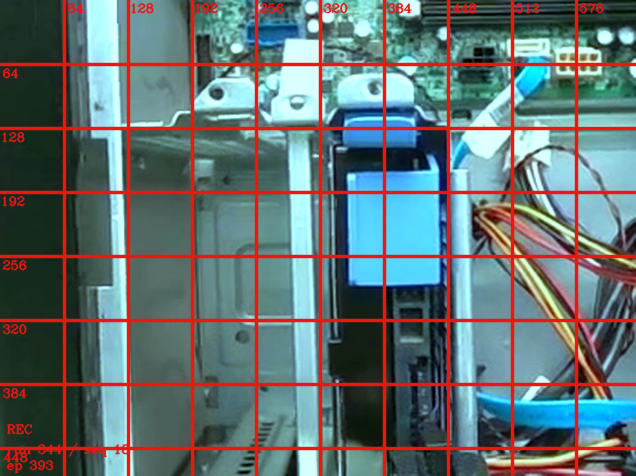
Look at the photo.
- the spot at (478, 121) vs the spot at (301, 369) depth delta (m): 0.077
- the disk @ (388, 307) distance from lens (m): 0.172
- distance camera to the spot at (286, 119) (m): 0.165
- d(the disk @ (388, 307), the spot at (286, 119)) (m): 0.050
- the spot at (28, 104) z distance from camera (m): 0.156
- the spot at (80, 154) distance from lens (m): 0.160
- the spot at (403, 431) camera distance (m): 0.174
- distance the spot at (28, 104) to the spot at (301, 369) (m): 0.084
